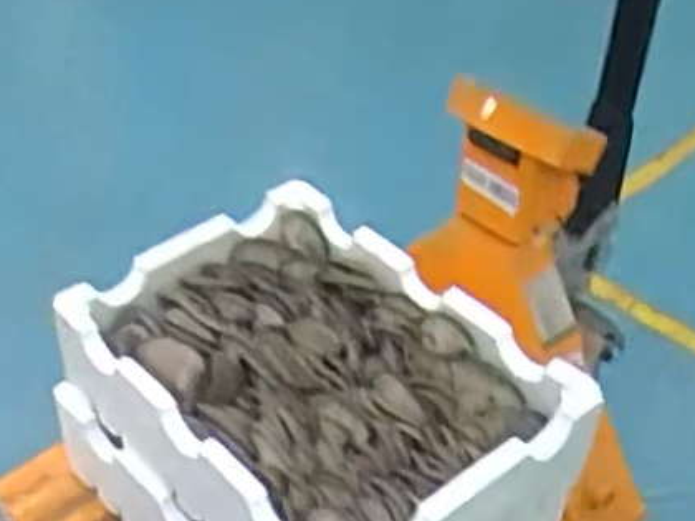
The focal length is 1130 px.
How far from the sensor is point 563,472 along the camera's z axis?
133.5 centimetres

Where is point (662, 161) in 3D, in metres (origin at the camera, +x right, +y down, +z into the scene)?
(0.654, -0.205, 2.399)

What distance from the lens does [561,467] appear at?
1.326 meters

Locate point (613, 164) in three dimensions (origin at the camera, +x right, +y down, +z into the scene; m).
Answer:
(0.373, -0.134, 1.621)

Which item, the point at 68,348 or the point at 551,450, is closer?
the point at 551,450

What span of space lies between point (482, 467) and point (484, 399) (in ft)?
0.510

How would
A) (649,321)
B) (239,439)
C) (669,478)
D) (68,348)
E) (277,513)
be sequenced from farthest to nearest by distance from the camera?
(649,321), (669,478), (68,348), (239,439), (277,513)

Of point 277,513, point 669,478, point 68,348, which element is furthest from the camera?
point 669,478

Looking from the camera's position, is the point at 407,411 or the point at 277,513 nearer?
the point at 277,513

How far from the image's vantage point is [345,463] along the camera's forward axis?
1.323 m

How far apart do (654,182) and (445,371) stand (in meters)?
1.215

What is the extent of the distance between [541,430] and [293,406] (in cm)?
30.0

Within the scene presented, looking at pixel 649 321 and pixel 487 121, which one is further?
pixel 649 321

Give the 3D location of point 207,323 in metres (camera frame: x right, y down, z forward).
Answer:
(-0.189, 0.085, 1.506)

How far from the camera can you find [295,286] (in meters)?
1.547

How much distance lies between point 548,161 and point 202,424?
53.4 cm

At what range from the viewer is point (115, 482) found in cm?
152.5

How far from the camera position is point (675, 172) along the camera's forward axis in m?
2.447

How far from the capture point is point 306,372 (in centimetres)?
144.9

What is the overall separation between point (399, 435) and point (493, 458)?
0.512ft

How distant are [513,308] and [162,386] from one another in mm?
502

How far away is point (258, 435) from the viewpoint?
1.340 metres

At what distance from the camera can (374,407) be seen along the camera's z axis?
1395 millimetres
